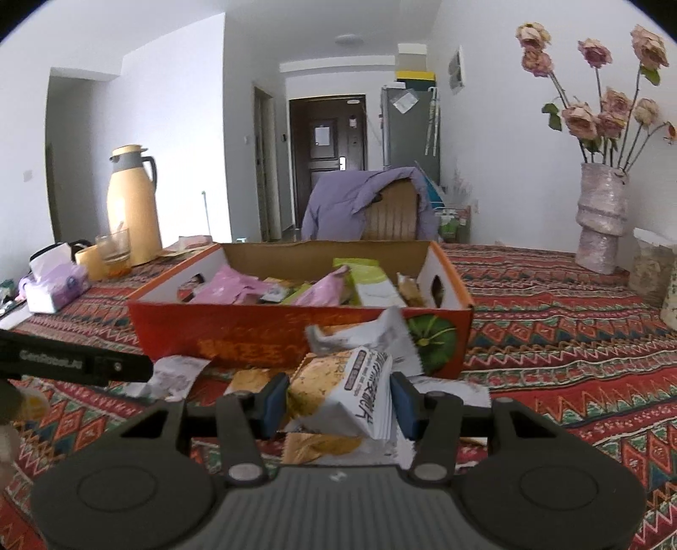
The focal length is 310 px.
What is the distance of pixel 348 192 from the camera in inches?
48.78

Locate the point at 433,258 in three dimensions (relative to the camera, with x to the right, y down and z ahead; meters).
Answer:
(0.122, -0.062, 0.396)

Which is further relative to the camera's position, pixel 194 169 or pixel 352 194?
pixel 194 169

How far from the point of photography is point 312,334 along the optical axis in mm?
231

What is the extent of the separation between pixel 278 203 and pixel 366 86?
2281 mm

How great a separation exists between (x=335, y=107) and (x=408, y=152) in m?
2.117

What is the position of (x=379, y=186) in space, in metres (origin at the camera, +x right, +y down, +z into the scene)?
(0.162, -0.483, 1.207)

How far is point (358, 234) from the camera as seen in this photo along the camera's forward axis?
126.7 cm

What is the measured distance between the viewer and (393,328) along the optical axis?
0.220 meters

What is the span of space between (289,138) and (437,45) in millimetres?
2779

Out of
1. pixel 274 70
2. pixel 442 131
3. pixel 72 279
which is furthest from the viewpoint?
pixel 274 70

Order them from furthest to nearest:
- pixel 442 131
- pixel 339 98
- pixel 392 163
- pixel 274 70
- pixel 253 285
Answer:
pixel 339 98
pixel 274 70
pixel 392 163
pixel 442 131
pixel 253 285

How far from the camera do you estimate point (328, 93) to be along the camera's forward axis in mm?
3976

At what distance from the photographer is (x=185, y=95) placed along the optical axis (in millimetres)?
2247

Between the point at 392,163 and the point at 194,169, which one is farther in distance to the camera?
the point at 392,163

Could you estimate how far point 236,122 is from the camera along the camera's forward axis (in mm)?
2664

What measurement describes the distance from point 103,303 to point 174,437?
549 millimetres

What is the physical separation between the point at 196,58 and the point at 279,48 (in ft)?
4.835

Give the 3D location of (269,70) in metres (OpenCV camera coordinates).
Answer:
(-0.941, -3.174, 3.284)

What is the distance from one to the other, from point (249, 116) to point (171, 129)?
36.00 inches

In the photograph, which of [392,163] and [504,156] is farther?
[392,163]

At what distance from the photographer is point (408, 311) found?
9.17 inches

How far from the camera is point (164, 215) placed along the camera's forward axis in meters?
2.755
